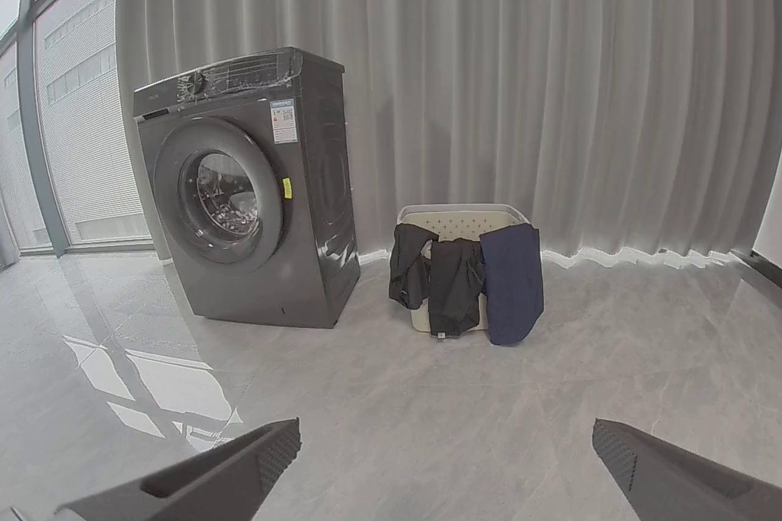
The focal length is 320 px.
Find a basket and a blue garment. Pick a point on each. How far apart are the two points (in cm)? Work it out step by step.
Basket: pixel (456, 222), depth ≈ 108.6 cm
Blue garment: pixel (512, 260), depth ≈ 85.0 cm
Offset in the image plane ≈ 19.6 cm
Depth offset = 108.6 - 85.0 = 23.6 cm
Straight-line distance = √(offset in the image plane² + depth offset²) = √(19.6² + 23.6²) = 30.7 cm
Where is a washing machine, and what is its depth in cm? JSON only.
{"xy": [245, 150], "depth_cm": 72.2}
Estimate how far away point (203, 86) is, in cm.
65.1
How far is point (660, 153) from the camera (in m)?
1.247
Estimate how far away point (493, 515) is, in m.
0.505
